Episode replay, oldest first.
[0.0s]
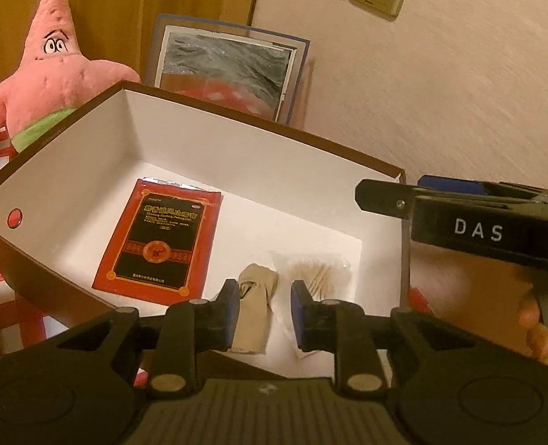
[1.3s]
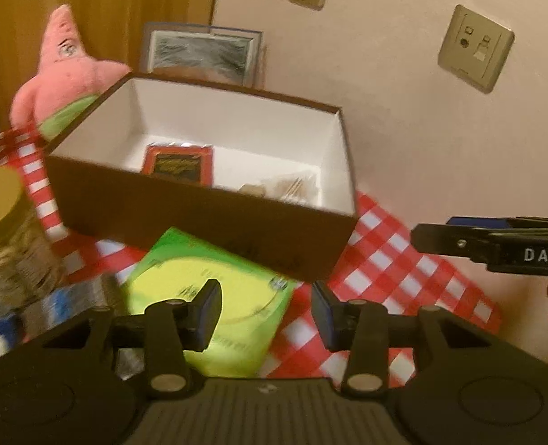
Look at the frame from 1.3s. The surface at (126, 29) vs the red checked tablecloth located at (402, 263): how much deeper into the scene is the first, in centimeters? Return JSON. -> {"answer_cm": 9.9}
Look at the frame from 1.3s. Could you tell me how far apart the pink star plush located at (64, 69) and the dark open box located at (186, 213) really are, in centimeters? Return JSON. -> {"answer_cm": 34.4}
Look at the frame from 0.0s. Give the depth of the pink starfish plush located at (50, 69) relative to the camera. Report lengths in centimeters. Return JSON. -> {"answer_cm": 31.4}
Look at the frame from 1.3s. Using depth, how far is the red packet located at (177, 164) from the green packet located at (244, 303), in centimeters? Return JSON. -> {"answer_cm": 30.8}
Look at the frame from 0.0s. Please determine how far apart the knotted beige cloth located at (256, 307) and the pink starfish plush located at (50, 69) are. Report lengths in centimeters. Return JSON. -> {"answer_cm": 36.9}
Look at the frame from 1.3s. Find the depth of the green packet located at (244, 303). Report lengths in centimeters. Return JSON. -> {"answer_cm": 26.4}
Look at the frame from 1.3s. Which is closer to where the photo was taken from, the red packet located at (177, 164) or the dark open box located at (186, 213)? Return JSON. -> {"answer": "dark open box"}
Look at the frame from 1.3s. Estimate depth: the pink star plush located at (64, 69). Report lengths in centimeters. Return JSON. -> {"answer_cm": 41.4}
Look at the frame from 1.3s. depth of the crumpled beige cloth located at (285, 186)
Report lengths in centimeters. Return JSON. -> {"answer_cm": 50.7}
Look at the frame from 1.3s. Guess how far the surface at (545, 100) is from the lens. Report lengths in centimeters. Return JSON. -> {"answer_cm": 28.1}
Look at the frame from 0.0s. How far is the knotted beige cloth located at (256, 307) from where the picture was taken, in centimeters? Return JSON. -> {"answer_cm": 30.6}
